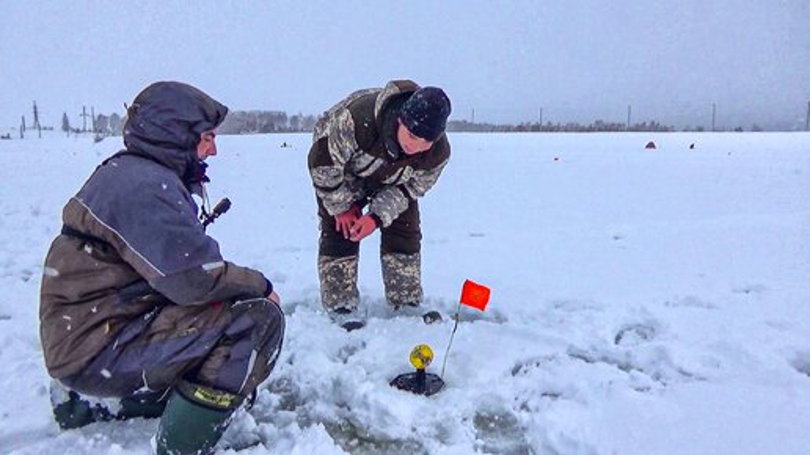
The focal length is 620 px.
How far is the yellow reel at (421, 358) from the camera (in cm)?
273.0
